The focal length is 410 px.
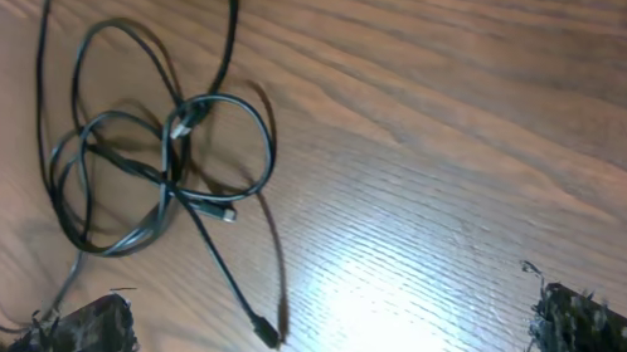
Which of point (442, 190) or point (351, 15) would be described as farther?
point (351, 15)

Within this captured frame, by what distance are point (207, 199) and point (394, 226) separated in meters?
0.141

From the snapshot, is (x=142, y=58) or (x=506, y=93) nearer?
(x=506, y=93)

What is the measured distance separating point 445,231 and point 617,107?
3.89 inches

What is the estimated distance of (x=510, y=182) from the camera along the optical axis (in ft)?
0.671

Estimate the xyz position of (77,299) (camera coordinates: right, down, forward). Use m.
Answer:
(-0.231, 0.121, 0.398)

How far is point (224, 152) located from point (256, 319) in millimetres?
120

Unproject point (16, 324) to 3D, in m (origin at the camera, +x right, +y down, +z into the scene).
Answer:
(-0.335, 0.169, 0.459)

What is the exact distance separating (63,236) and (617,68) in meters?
0.455

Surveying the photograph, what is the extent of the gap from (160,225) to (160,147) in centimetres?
6.2

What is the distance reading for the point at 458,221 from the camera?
21.8 centimetres

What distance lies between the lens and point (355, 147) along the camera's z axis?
0.245m

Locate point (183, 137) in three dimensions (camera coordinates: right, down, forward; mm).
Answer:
(-98, -29, 310)

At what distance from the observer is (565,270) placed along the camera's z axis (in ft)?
0.638

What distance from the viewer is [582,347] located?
0.071 m

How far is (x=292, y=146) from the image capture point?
0.267 meters

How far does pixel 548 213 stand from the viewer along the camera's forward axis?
0.646 ft

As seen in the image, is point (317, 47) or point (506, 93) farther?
point (317, 47)

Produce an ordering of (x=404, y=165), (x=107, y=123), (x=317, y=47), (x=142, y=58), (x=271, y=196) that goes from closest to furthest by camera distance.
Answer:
(x=404, y=165) < (x=317, y=47) < (x=271, y=196) < (x=142, y=58) < (x=107, y=123)

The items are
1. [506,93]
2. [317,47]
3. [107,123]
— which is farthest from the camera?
[107,123]

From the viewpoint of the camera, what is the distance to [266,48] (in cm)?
27.2

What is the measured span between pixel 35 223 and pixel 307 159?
1.095 feet

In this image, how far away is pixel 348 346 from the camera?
10.04 inches
